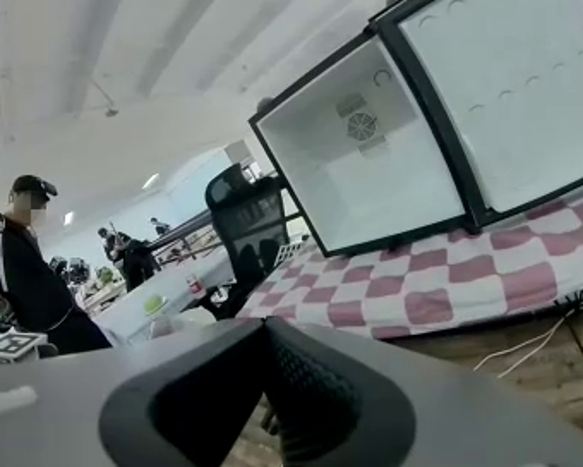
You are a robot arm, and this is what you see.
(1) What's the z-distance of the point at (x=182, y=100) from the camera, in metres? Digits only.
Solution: 4.572
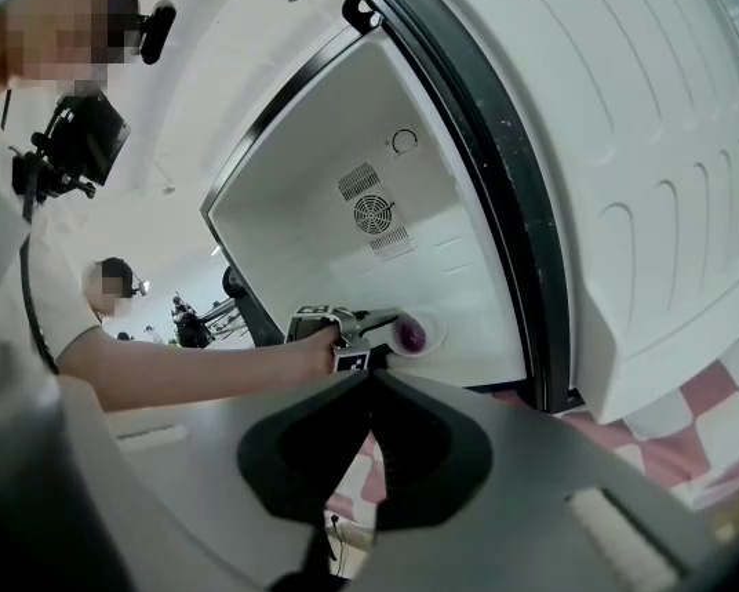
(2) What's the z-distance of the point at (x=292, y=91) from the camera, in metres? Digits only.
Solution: 0.158
